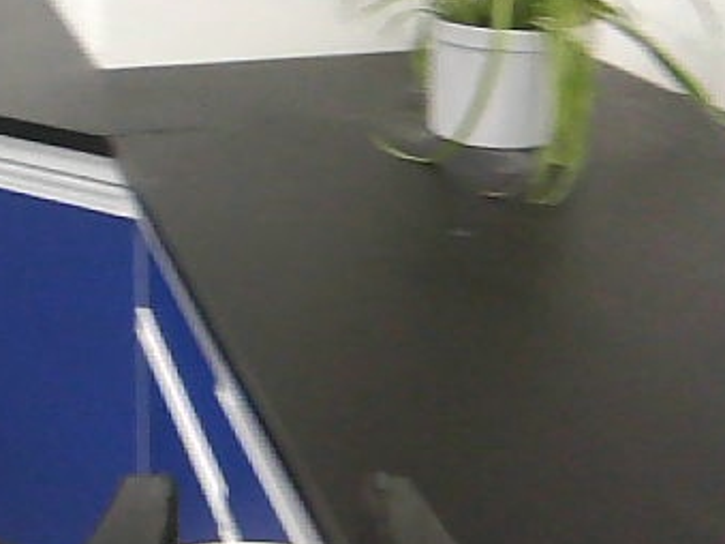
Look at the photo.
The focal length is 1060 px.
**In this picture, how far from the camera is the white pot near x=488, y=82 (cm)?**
108.0 cm

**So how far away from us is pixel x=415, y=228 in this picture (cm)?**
94.1 cm

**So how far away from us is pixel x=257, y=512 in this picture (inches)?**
30.3 in

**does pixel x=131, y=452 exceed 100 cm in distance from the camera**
yes

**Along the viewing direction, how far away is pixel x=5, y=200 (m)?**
1.223 m

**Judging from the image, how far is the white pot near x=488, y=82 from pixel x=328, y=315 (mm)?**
405 mm

